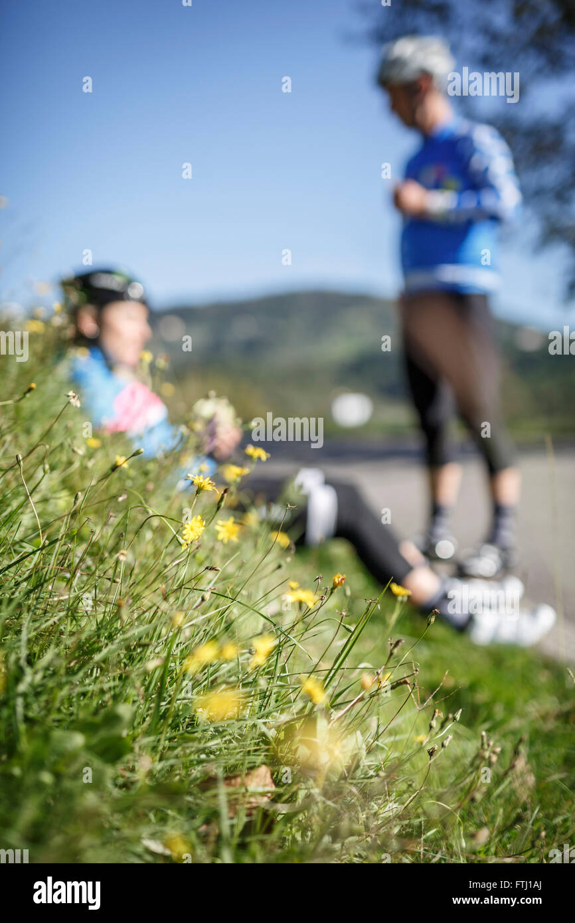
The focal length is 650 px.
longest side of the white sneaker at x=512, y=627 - 0.25 m
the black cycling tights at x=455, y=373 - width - 0.31 m
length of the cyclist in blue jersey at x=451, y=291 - 1.83 m
